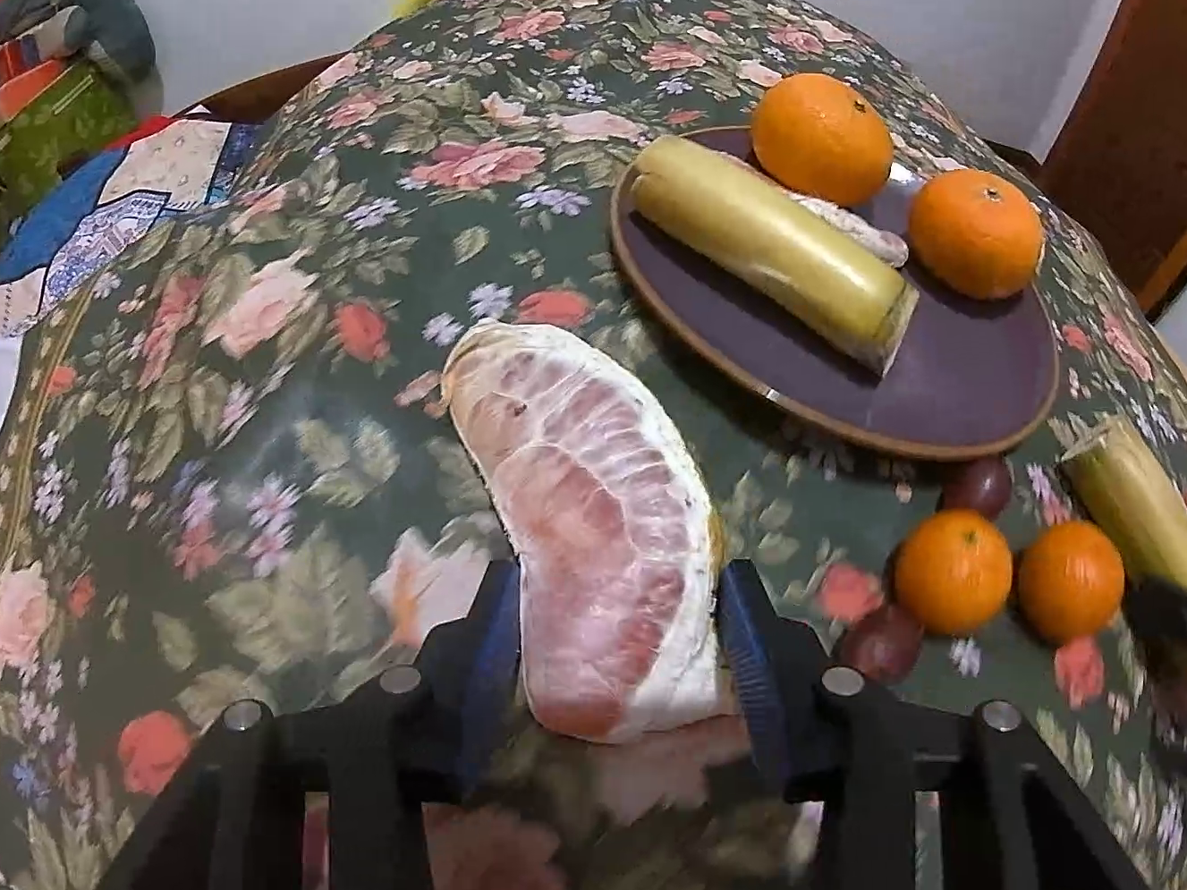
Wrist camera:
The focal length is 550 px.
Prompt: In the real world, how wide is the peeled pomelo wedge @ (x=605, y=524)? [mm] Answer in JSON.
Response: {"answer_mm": 47}

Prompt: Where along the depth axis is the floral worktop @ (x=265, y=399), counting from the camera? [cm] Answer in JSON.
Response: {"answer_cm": 13.3}

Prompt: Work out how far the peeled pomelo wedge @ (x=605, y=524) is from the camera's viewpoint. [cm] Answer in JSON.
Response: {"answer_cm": 11.7}

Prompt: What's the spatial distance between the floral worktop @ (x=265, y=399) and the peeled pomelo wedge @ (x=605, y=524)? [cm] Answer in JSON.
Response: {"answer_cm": 10.4}

